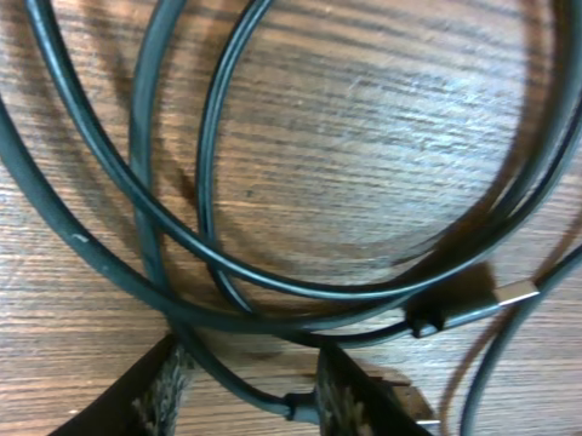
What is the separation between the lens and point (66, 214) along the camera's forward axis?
0.064 metres

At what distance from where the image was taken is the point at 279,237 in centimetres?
9.0

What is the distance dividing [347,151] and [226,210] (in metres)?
0.029

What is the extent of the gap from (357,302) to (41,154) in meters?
0.080

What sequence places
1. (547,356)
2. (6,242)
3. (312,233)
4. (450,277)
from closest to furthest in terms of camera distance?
(6,242) < (312,233) < (450,277) < (547,356)

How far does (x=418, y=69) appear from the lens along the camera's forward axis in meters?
0.084

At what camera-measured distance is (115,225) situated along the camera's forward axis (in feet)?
0.251

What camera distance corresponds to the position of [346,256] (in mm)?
99

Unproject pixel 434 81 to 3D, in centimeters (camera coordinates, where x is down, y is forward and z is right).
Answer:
(-2.9, 8.7, 3.0)

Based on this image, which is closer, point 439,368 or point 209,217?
point 209,217

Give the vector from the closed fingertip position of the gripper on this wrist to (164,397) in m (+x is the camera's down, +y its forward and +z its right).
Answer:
(0.002, -0.018, -0.015)

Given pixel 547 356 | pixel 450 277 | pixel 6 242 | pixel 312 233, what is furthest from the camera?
pixel 547 356

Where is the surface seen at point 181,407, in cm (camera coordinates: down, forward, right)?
(5.1, 10.2, -2.9)

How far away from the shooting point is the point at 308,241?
0.093m

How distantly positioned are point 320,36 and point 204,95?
0.081 feet

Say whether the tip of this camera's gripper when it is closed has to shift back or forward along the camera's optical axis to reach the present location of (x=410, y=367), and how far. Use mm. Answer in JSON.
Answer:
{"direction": "forward", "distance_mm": 30}

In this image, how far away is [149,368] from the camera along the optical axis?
72 mm

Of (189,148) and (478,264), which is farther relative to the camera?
(478,264)

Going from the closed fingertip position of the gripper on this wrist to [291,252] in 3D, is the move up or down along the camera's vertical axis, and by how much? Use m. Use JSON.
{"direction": "up", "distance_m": 0.026}

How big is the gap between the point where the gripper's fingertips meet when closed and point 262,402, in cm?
1.7

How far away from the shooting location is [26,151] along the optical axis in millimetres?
60

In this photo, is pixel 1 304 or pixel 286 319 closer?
pixel 1 304

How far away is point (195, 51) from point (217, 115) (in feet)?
0.038

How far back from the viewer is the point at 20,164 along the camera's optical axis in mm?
59

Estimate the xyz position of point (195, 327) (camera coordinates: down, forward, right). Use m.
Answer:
(0.026, 0.093, -0.023)
